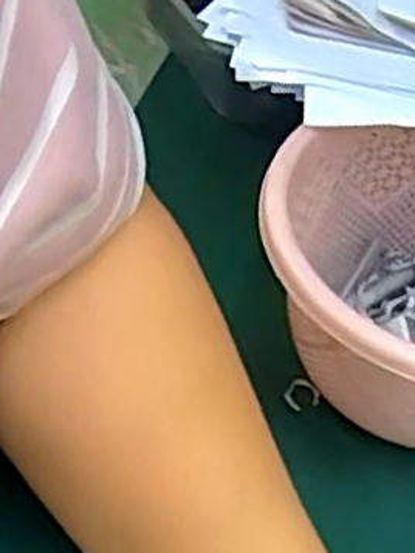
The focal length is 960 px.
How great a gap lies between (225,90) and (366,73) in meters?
0.137

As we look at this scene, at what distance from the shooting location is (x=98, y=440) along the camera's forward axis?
0.954 feet

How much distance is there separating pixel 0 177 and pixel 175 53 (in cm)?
32.5

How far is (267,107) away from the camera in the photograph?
50.8cm

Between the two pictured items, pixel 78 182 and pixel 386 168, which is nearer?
pixel 78 182

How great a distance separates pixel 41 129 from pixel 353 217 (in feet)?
0.691

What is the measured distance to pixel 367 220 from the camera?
434mm

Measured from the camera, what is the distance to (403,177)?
1.411 feet

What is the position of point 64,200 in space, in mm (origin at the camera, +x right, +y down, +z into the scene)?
(-39, -21, 264)

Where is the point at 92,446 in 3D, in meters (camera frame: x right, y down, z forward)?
(-0.035, 0.052, 0.293)

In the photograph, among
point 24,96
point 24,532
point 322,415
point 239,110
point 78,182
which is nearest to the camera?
point 24,96

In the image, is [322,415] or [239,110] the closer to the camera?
[322,415]

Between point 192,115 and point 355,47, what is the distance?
0.155 metres

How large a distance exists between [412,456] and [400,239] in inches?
4.09

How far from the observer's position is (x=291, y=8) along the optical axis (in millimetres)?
420

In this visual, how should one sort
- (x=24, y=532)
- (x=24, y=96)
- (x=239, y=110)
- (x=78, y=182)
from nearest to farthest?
(x=24, y=96) < (x=78, y=182) < (x=24, y=532) < (x=239, y=110)

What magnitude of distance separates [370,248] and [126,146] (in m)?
0.173

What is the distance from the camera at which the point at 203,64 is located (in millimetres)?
524

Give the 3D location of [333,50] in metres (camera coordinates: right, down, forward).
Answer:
(0.053, -0.095, 0.406)

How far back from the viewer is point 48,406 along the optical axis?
0.988 ft

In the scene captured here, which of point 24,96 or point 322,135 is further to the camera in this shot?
point 322,135

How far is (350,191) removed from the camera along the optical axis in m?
0.421

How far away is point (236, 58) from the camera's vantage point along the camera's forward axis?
39.7 centimetres
